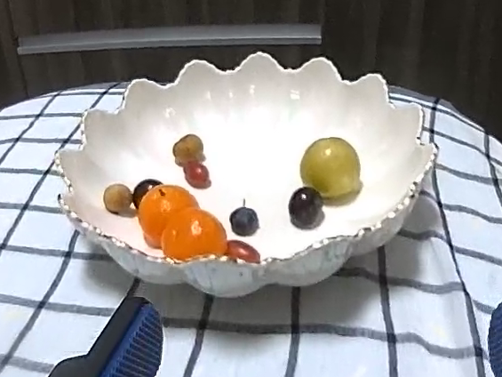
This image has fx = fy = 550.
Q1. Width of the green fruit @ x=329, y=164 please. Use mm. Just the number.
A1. 45

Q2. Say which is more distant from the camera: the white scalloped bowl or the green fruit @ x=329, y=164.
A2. white scalloped bowl

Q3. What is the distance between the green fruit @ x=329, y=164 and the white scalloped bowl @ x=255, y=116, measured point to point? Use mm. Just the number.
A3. 125

